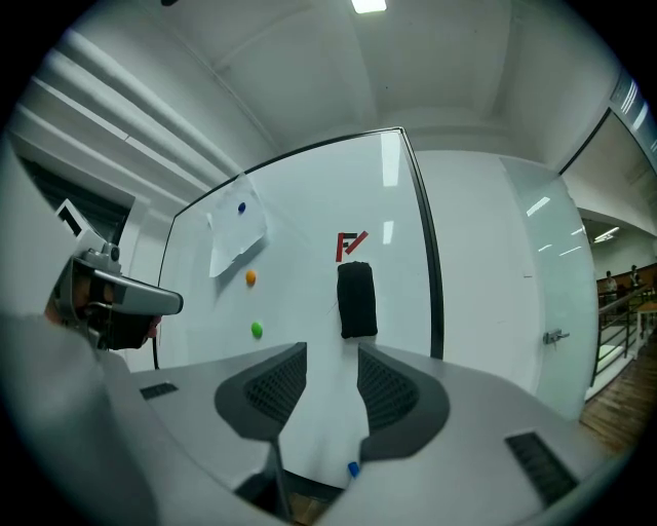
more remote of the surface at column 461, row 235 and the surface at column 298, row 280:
The surface at column 461, row 235
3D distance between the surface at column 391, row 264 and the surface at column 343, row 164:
26.5 cm
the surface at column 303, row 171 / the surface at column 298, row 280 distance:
29.1 cm
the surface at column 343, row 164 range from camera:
33.5 cm
